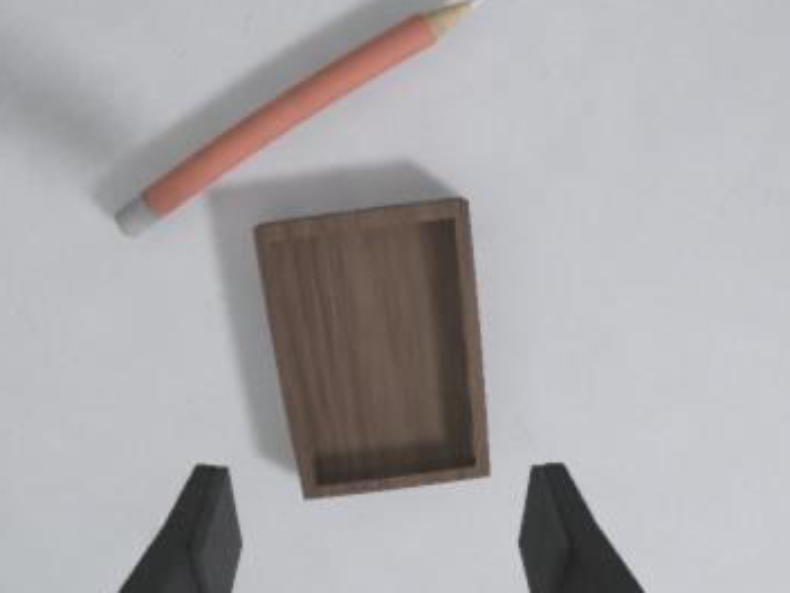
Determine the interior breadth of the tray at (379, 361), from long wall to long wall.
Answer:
2.1 inches
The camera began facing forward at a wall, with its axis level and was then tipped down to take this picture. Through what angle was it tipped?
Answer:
76°
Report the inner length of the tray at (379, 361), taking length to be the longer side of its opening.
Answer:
3.2 inches
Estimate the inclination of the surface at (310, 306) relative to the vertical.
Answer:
90°
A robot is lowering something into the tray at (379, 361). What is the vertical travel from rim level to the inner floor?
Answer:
0.3 inches
